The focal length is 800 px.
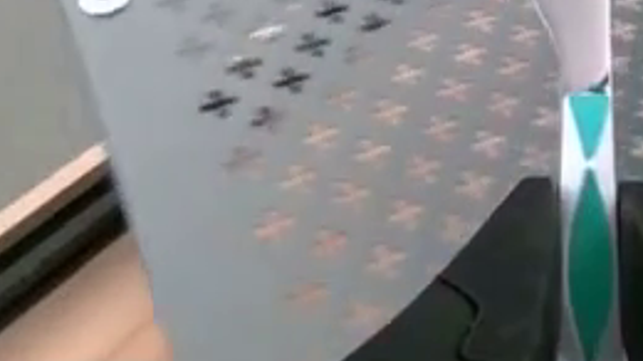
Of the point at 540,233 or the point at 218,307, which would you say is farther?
the point at 218,307

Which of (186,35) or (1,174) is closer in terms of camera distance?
(186,35)

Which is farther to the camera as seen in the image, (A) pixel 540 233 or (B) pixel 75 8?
(B) pixel 75 8

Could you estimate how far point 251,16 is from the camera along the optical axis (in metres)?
0.19

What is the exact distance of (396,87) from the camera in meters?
0.17

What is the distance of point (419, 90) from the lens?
175 mm

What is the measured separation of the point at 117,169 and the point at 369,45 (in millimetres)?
58

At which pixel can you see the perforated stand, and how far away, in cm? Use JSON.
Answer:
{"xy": [340, 53], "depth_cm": 18.1}

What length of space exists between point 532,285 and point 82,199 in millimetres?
270

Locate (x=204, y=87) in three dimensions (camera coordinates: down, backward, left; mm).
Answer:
(-20, -177, 24)

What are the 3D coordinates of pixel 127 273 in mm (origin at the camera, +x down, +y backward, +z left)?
(33, -323, 68)

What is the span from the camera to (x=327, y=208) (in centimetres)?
16.1

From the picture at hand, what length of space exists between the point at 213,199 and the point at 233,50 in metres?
0.04

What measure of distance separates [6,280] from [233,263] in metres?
0.17

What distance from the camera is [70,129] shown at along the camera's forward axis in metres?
1.35

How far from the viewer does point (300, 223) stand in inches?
6.30

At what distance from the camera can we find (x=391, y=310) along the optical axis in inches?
5.90

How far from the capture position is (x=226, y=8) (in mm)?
189
